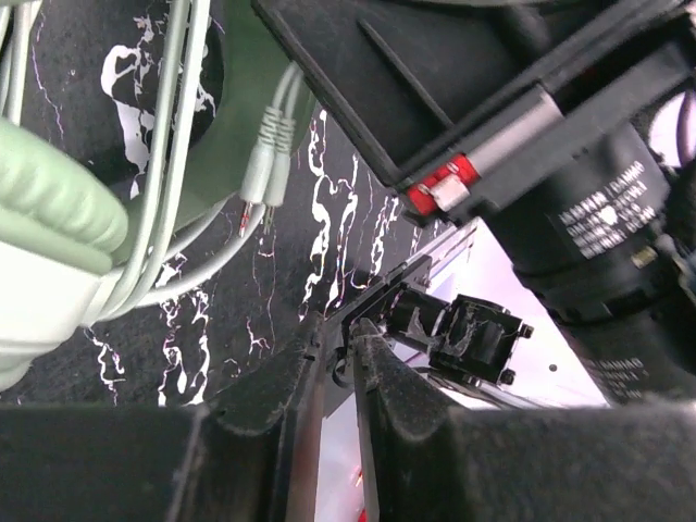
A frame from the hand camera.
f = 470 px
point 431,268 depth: 625 millimeters
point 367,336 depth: 119 millimeters
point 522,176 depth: 133 millimeters
